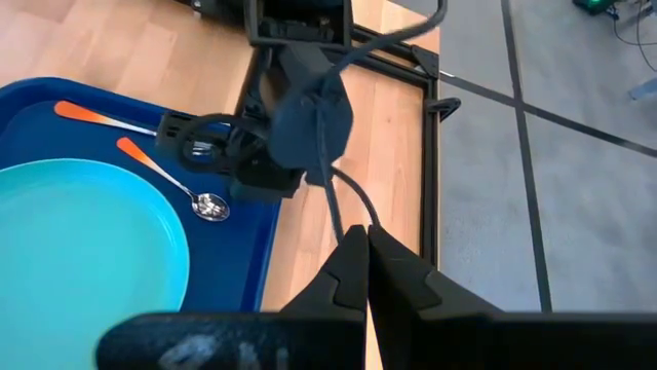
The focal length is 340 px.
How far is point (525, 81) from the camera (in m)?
2.025
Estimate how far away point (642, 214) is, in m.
1.952
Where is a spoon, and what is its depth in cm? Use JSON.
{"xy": [210, 209], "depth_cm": 43.3}
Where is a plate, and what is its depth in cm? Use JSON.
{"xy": [94, 253], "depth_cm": 36.9}
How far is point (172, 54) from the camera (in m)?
0.491
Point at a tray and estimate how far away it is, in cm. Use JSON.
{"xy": [231, 243], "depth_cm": 43.0}
